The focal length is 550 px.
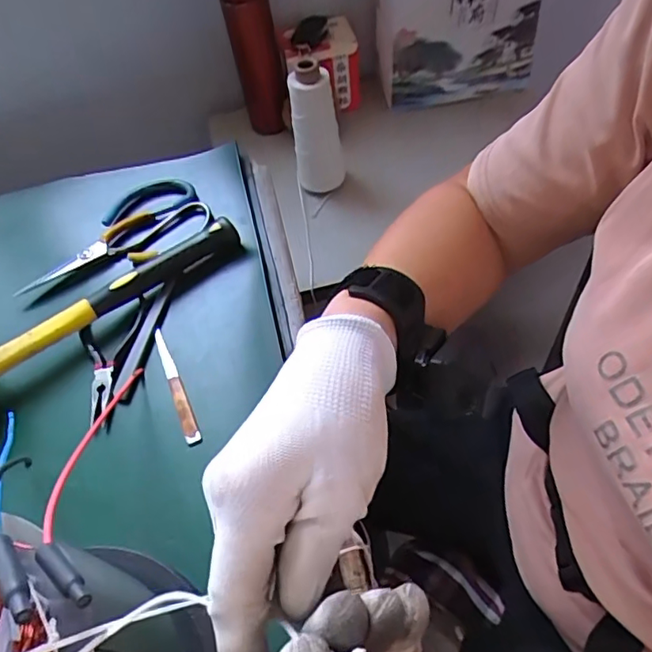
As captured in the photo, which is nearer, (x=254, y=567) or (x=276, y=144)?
(x=254, y=567)

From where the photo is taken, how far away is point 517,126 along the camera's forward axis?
0.334m

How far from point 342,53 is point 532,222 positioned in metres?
0.694

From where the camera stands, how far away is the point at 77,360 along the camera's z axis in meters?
0.477

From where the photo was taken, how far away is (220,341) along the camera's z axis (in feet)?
1.574

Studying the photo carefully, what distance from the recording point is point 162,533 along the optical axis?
0.373 m

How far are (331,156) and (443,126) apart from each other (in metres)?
0.255

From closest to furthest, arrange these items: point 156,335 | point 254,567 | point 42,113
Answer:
point 254,567 → point 156,335 → point 42,113

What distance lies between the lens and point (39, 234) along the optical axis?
0.604 meters

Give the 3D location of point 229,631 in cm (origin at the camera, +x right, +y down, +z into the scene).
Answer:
(-3.3, 10.6, 19.2)

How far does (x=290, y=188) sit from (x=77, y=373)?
2.072ft

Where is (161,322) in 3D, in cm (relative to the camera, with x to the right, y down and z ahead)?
(-14.3, -0.3, 48.1)

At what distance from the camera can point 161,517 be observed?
38.0cm

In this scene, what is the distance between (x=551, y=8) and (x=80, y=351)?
77.0 cm

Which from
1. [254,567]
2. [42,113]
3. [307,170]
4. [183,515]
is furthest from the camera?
[42,113]

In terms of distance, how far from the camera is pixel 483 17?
77.3cm

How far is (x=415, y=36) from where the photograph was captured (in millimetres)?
808

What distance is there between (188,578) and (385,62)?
82.0cm

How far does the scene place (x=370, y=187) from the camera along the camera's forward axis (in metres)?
0.885

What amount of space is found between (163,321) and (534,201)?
313 mm

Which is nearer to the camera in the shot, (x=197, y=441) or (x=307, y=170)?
(x=197, y=441)

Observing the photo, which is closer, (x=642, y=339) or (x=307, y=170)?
(x=642, y=339)

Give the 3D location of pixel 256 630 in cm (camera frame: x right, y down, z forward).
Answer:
(-2.4, 10.7, 19.4)
